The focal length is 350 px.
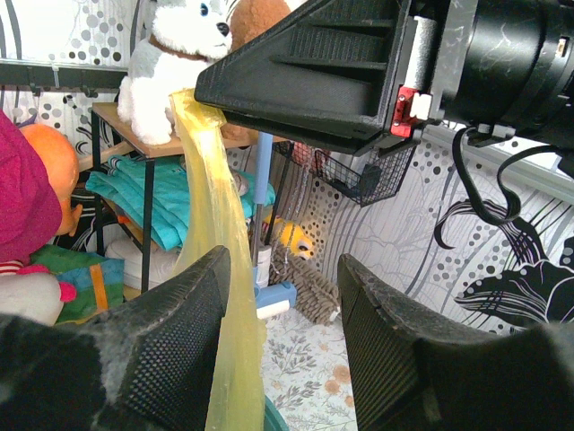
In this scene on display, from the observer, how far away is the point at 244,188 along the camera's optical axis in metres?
0.632

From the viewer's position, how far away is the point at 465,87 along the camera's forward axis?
147 millimetres

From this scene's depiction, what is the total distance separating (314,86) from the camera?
5.74 inches

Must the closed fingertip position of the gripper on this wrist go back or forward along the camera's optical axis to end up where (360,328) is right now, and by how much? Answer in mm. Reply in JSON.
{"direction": "back", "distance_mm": 48}

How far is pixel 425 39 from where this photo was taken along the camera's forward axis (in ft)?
0.450

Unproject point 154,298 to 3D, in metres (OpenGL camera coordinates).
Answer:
(-0.034, -0.020, -0.090)

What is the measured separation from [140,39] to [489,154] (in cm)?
64.5

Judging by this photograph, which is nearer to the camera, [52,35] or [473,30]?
[473,30]

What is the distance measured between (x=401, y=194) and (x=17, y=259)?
2.434ft

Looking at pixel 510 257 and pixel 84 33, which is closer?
pixel 84 33

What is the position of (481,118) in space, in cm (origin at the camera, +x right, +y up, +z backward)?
(9.0, 4.8, -16.0)

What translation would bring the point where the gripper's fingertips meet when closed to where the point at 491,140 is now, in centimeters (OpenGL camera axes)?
(10.2, 5.5, -2.0)

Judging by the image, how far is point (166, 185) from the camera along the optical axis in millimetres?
596

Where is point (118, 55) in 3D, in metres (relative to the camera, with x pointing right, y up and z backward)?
(-0.291, 0.288, -0.598)

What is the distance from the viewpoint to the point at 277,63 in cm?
14.6

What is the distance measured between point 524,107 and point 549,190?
0.508m

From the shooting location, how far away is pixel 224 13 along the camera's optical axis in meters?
0.481

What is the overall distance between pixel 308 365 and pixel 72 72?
0.651 m

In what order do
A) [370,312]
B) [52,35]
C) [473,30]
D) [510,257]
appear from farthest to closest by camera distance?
[510,257] → [52,35] → [473,30] → [370,312]

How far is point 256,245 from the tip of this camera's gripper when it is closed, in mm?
516

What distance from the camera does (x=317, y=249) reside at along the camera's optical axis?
971 millimetres

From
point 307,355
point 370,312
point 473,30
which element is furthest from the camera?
point 307,355

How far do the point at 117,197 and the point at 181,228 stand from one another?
13.3 centimetres

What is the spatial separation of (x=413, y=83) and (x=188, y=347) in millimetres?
126

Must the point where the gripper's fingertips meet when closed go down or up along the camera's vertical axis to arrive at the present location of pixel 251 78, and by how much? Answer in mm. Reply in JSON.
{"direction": "up", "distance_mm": 76}

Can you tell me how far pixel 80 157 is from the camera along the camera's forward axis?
0.642 m

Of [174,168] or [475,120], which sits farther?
[174,168]
